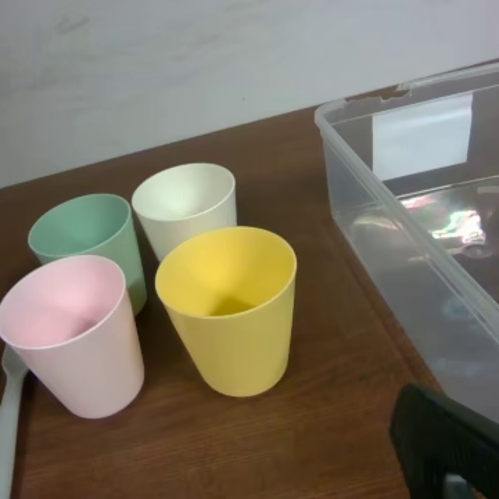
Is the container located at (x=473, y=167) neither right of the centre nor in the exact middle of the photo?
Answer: No.
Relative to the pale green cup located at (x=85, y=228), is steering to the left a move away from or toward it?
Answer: Toward.
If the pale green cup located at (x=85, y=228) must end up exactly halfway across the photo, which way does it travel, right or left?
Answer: Right.
